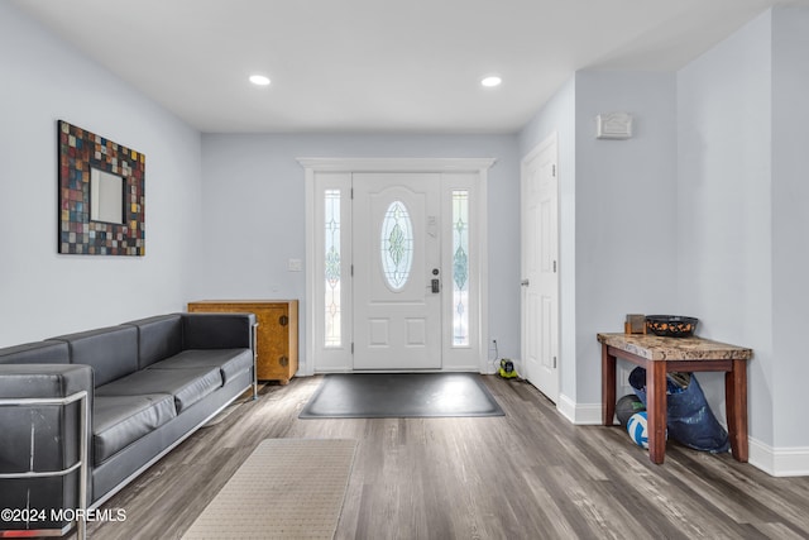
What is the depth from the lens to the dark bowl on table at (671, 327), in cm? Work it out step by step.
Edges: (645, 324), (697, 327)
True size parallel to the image plane ≈ 34.4 cm
Apparent size = √((697 - 645)² + (327 - 324)²) = 52 px
Focal length ≈ 430 px
Distance = focal length × true size / apparent size = 430 × 34.4 / 52 = 284.5 cm
